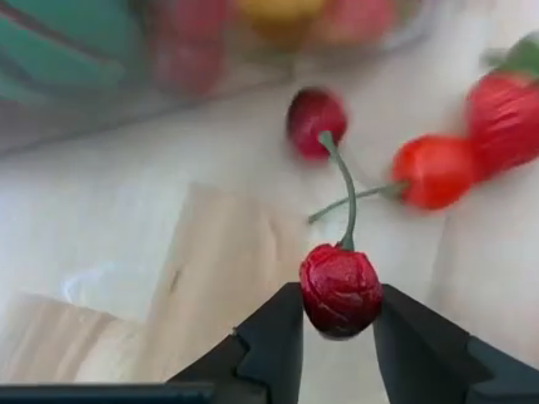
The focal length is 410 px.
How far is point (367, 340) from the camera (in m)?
0.132
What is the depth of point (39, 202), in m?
0.131
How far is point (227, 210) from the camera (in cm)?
13.4
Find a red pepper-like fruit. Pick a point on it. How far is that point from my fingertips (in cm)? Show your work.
Where the fingertips would meet: pixel (339, 301), depth ≈ 11.0 cm
Red pepper-like fruit: pixel (316, 113), depth ≈ 12.7 cm
Forward = object depth − fingertip depth = 12.7 − 11.0 = 1.7 cm
Right of the fingertips ≈ -0.6 cm
Down from the fingertips ≈ -5.5 cm
Total distance = √(forward² + right² + down²) = √(1.7² + (-0.6)² + (-5.5)²) = 5.8 cm
